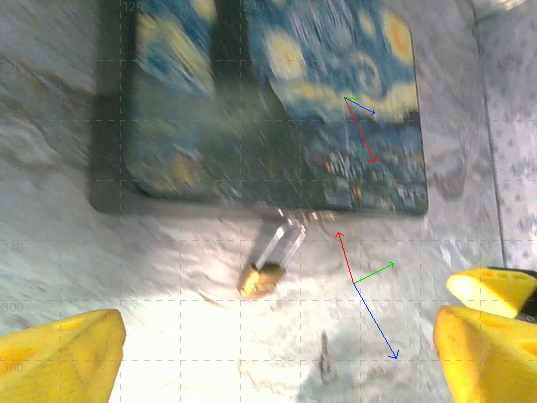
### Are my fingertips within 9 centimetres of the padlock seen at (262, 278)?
no

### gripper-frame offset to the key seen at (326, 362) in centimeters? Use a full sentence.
Your fingertips get to the key seen at (326, 362) if you move the hand 5 centimetres to the right, 19 centimetres down and 14 centimetres forward.

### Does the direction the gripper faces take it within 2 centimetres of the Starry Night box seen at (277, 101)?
no

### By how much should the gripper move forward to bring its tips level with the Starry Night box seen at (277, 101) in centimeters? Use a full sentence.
Along the gripper's pointing direction, the Starry Night box seen at (277, 101) lies ahead of the fingertips by 12 centimetres.

